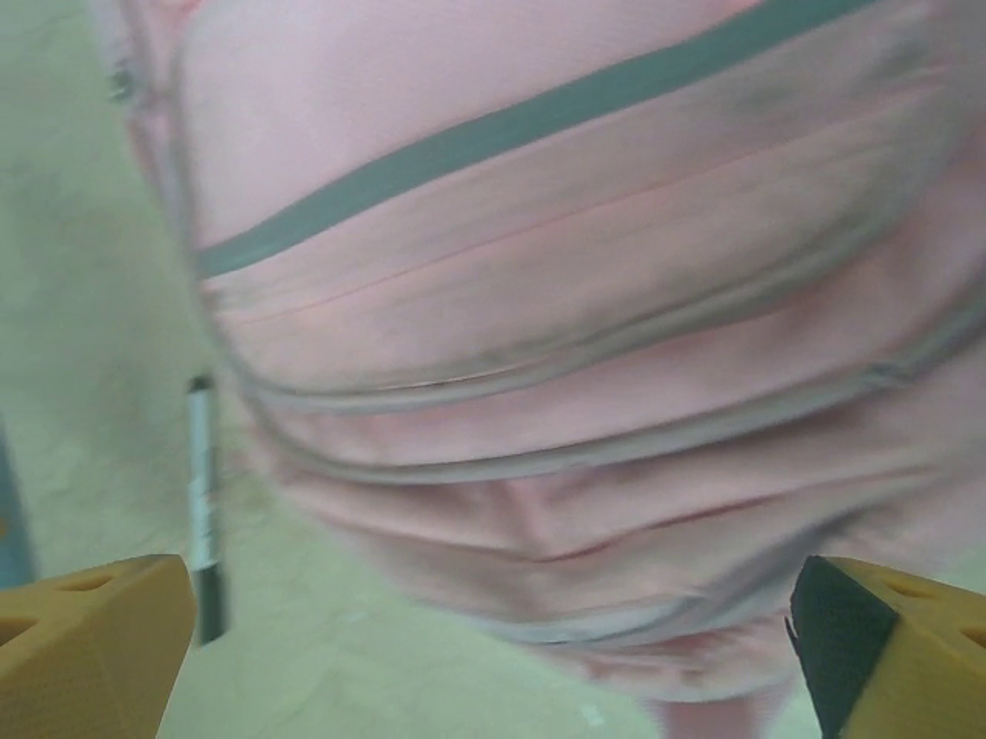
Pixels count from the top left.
Is my end effector aligned on the bag seen at (593, 296) inside 5 centimetres?
Yes.
Along the tool's pointing axis, how far past the tip is the bag seen at (593, 296) (cm)? Reply in plain English.
About 6.1 centimetres.
